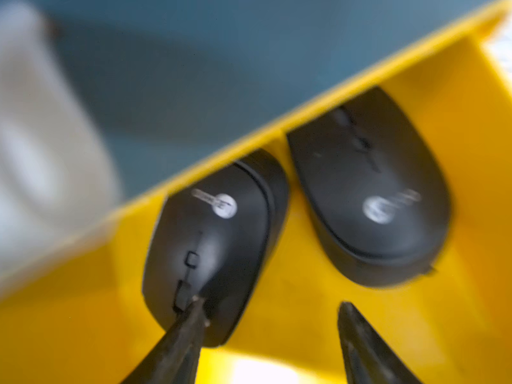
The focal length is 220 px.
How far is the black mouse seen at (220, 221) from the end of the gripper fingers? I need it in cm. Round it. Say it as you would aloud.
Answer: Five centimetres
